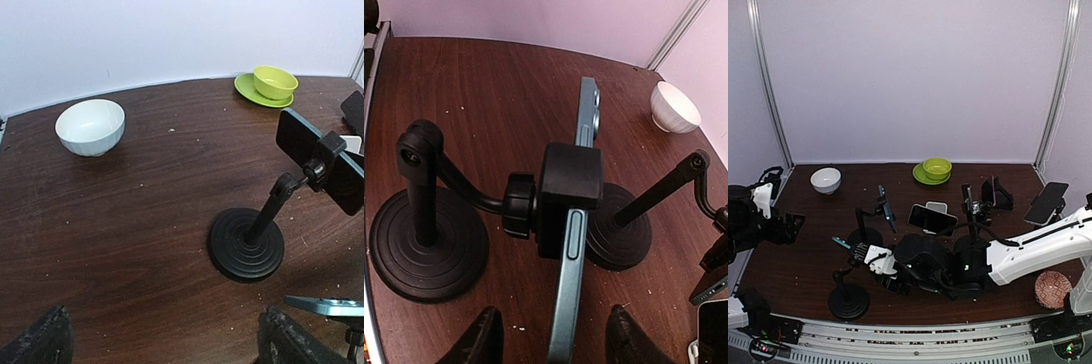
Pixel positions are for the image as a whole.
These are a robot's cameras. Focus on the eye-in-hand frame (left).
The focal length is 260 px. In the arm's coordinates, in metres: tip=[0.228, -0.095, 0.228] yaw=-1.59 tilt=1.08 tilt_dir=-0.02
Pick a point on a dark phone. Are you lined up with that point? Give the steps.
Dark phone: at (350, 184)
Spot straight below the gripper: (165, 345)
Offset right in the picture ≈ 0.200 m
Offset up in the picture ≈ 0.128 m
Picture right, in the arm's axes = (cos(yaw), sin(yaw)) = (cos(-1.59), sin(-1.59)) = (-0.019, -1.000)
Picture up, in the arm's axes = (-sin(yaw), cos(yaw)) = (1.000, -0.019)
Move = offset right × picture right + offset up × picture up = 0.200 × (-0.019, -1.000) + 0.128 × (1.000, -0.019) = (0.124, -0.202) m
Goal = tip + move = (0.228, -0.095) + (0.124, -0.202) = (0.352, -0.297) m
Length of the move = √(0.124² + (-0.202)²) = 0.237 m
Lined up (within 0.02 m)? 0.237 ≥ 0.02, so no
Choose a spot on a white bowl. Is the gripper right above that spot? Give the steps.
White bowl: at (90, 126)
Spot straight below the gripper: (165, 345)
Offset right in the picture ≈ -0.139 m
Offset up in the picture ≈ 0.347 m
Picture right, in the arm's axes = (cos(yaw), sin(yaw)) = (cos(-1.59), sin(-1.59)) = (-0.019, -1.000)
Picture up, in the arm's axes = (-sin(yaw), cos(yaw)) = (1.000, -0.019)
Move = offset right × picture right + offset up × picture up = -0.139 × (-0.019, -1.000) + 0.347 × (1.000, -0.019) = (0.350, 0.132) m
Goal = tip + move = (0.228, -0.095) + (0.350, 0.132) = (0.578, 0.037) m
Length of the move = √(0.350² + 0.132²) = 0.374 m
Lined up (within 0.02 m)? 0.374 ≥ 0.02, so no
